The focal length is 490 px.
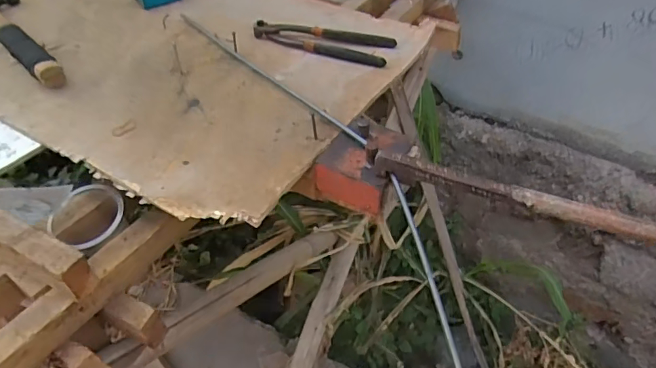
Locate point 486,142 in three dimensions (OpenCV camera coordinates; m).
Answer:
(0.481, -0.127, 1.487)

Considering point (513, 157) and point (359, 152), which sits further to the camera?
point (513, 157)

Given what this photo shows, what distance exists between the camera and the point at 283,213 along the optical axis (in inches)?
47.50

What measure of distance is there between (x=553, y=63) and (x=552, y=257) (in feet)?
2.205

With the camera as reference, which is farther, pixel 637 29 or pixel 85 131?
pixel 637 29

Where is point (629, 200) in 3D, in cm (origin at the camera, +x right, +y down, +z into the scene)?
(84.1, 4.7, 136.6)

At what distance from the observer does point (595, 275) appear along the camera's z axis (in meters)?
1.562

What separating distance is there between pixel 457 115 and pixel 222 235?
133.6 centimetres

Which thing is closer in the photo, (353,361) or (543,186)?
(543,186)

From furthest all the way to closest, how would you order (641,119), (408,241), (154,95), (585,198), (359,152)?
(408,241) → (585,198) → (641,119) → (154,95) → (359,152)

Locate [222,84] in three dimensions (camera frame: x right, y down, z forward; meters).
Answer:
(-0.152, -0.142, 0.700)

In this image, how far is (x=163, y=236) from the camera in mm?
642

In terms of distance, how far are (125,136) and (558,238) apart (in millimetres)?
1408

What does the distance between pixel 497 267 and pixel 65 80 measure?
149.4 cm

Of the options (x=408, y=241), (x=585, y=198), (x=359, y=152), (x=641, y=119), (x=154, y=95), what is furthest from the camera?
(x=408, y=241)

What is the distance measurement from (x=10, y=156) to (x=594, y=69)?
1.274 metres

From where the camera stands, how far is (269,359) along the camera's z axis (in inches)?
56.90

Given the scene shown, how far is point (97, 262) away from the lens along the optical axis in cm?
58.2

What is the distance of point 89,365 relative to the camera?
20.96 inches

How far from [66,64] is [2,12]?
221 mm

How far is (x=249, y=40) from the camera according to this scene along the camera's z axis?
77.9 cm

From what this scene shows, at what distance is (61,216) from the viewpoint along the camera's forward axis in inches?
24.20

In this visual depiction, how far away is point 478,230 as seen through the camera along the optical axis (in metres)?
1.705
